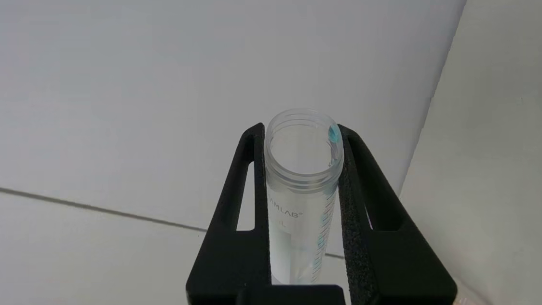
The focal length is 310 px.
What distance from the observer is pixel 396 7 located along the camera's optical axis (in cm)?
37.5

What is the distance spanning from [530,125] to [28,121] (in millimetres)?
498

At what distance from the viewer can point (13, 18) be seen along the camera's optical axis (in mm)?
303

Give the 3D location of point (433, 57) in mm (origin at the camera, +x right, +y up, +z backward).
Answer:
(211, 124, -397)

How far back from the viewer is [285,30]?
0.355 meters

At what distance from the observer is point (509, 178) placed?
0.953 ft

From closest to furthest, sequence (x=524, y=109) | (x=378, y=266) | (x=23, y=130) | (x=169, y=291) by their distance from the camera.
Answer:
(x=378, y=266), (x=524, y=109), (x=23, y=130), (x=169, y=291)

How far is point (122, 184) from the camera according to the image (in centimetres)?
35.5

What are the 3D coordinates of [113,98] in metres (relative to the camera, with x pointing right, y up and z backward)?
(-0.170, 0.059, -0.335)

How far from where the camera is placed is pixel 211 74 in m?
0.349

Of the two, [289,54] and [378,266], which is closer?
[378,266]

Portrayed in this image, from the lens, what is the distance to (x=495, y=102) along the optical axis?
0.330 m

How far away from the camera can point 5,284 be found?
13.81 inches

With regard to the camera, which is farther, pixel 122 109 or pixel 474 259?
pixel 122 109

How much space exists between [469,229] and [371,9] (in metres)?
0.269

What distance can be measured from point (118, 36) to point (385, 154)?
1.136 feet

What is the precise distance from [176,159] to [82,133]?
102 mm
